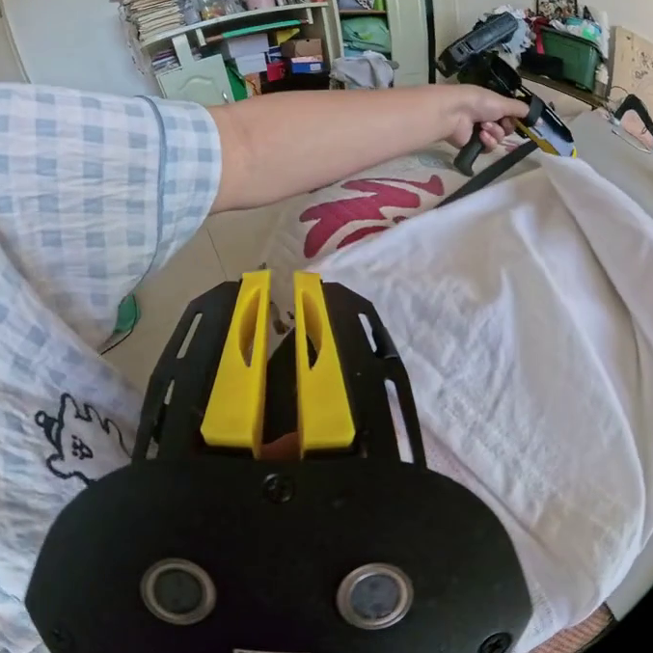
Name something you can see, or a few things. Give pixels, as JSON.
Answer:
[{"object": "white shirt", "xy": [553, 350]}]

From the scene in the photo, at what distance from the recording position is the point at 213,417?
0.209ft

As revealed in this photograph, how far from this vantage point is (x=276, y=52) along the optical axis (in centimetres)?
137.2

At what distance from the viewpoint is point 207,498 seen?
4.6cm

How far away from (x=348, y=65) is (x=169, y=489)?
171.9 centimetres

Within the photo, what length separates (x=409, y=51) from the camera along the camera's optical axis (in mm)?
1474

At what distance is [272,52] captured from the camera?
4.476 feet

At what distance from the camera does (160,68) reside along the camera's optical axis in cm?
97.2

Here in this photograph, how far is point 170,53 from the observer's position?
3.082 feet

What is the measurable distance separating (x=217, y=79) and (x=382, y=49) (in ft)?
4.468

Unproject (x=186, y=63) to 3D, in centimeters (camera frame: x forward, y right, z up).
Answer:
(99.6, -81.6, 160.4)

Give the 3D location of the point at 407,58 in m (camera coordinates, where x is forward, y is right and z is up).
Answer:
(1.523, 0.803, 2.175)

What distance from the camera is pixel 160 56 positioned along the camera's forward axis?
93.6cm

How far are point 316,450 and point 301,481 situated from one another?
0.043ft
